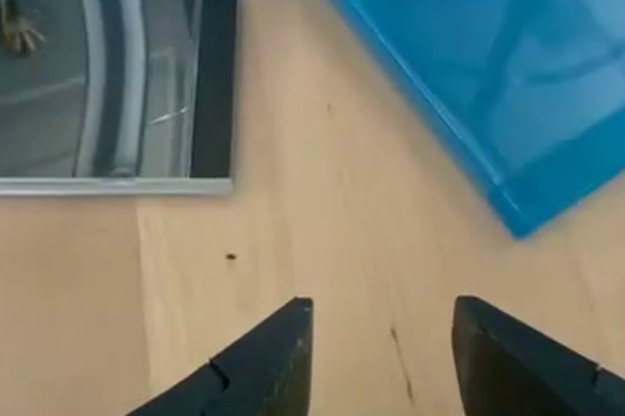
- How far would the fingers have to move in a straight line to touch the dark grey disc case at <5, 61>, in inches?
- around 6.7in
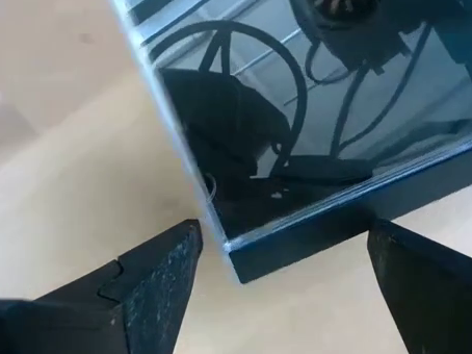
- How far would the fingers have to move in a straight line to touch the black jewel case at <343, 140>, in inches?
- around 1.5in
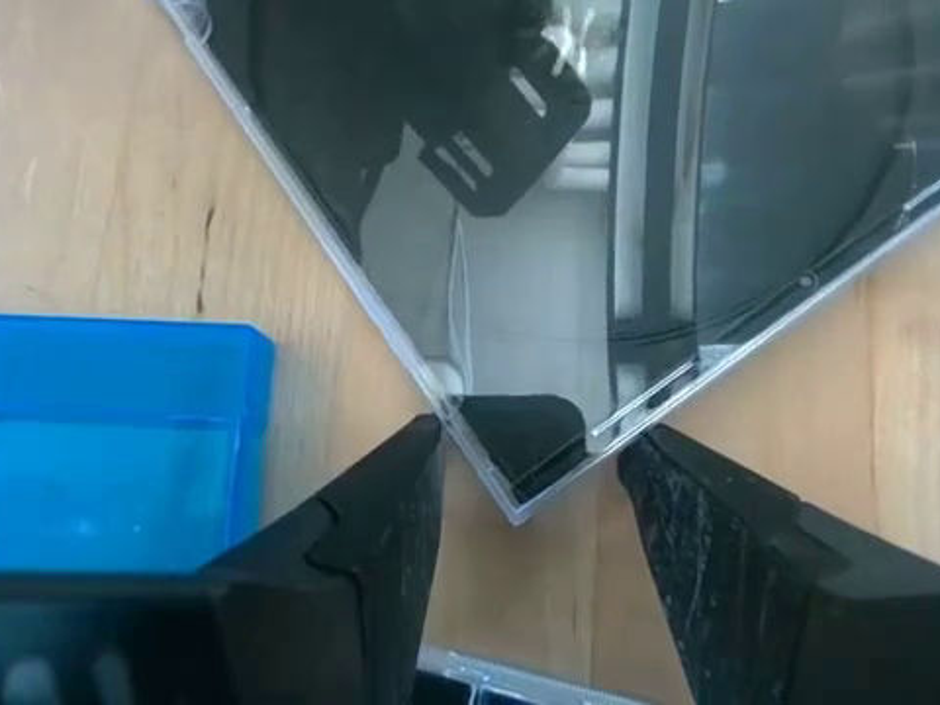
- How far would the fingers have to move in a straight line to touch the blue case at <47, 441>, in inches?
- around 3.1in
